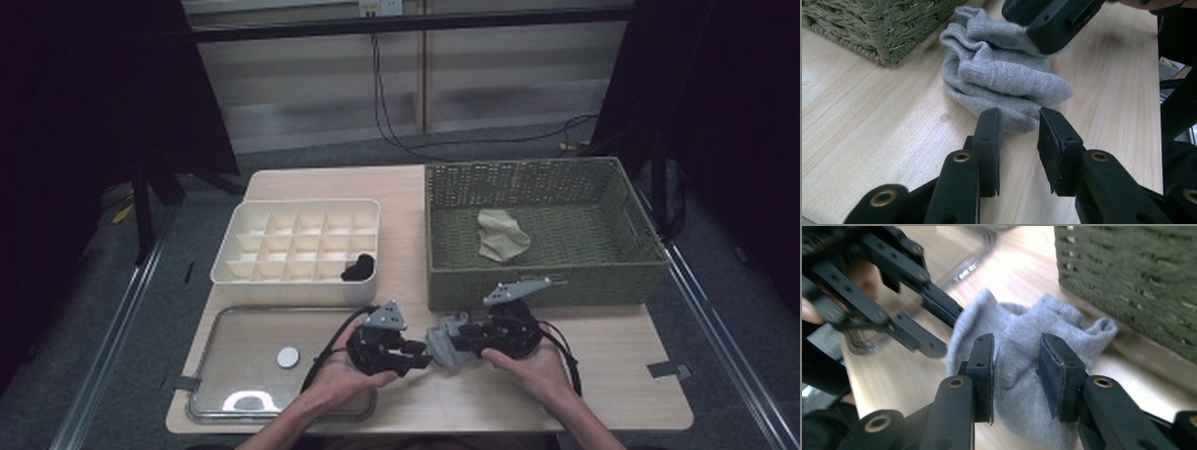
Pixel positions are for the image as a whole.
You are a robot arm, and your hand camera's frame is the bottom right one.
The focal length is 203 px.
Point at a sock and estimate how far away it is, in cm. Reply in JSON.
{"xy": [1026, 343], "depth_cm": 10.2}
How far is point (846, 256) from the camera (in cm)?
13.5
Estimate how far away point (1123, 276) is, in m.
0.111
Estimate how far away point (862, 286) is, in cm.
16.6
